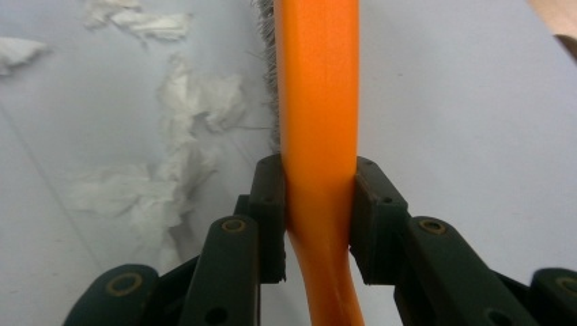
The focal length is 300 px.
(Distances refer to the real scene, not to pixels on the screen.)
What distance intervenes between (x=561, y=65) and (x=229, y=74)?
0.667ft

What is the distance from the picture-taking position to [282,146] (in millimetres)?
94

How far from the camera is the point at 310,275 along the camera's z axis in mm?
95

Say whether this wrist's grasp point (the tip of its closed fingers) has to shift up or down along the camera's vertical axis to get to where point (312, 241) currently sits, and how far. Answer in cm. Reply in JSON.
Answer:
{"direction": "down", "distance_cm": 1.8}

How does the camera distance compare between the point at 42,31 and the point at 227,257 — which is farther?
the point at 42,31

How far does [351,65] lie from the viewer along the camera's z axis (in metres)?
0.082

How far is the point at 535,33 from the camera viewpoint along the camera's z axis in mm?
184

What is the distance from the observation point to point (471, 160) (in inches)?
6.72

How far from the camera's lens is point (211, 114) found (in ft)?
0.537

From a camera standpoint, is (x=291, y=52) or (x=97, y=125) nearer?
(x=291, y=52)

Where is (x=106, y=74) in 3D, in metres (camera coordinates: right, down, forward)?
(-0.102, -0.050, 0.166)

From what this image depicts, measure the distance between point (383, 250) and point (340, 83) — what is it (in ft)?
0.153

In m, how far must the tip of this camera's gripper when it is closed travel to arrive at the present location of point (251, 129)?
0.066

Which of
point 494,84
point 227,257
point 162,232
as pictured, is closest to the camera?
point 227,257

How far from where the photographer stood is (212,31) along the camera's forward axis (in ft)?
0.565

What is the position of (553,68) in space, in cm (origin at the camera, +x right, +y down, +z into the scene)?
(16.4, -5.8, 18.1)

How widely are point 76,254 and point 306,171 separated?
0.140m

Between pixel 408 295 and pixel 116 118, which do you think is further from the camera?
pixel 116 118

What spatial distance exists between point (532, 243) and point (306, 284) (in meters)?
0.148

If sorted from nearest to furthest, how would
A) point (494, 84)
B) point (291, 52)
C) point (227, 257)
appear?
point (227, 257) → point (291, 52) → point (494, 84)

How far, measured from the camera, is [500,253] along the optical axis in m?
0.164

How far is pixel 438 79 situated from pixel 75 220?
219mm

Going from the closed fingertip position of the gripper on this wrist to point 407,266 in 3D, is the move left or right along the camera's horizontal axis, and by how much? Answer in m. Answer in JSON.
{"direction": "right", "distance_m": 0.020}

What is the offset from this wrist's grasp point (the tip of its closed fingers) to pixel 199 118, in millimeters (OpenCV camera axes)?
(-58, -31, 51)

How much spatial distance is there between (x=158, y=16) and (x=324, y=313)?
17.5cm

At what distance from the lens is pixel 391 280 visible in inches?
3.12

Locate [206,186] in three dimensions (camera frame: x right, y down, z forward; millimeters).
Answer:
(-44, 13, 160)
